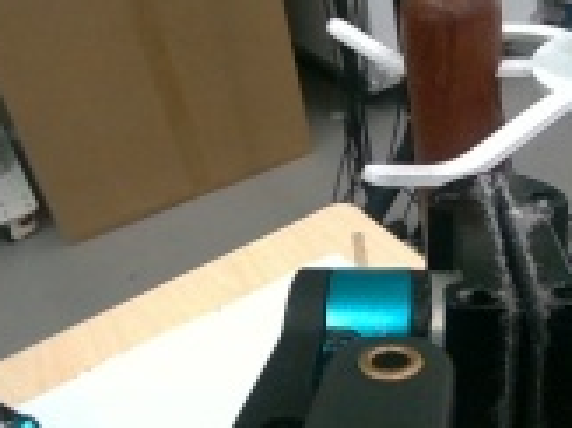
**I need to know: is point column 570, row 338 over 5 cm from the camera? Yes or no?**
Yes.

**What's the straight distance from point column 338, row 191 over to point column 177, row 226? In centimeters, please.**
43.8

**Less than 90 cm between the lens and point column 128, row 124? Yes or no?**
No.

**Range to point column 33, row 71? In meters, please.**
1.899

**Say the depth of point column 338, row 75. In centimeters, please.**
253.9

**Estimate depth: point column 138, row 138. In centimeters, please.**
206.8

